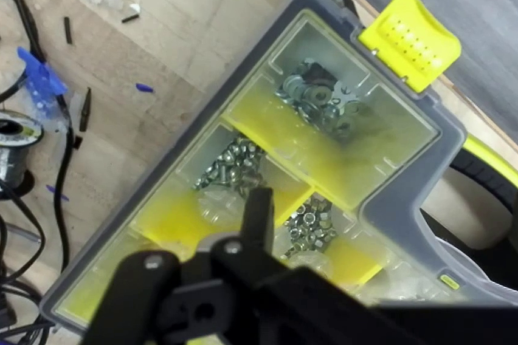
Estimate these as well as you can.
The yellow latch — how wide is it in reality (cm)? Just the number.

4.7

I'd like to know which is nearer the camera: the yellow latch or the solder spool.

yellow latch

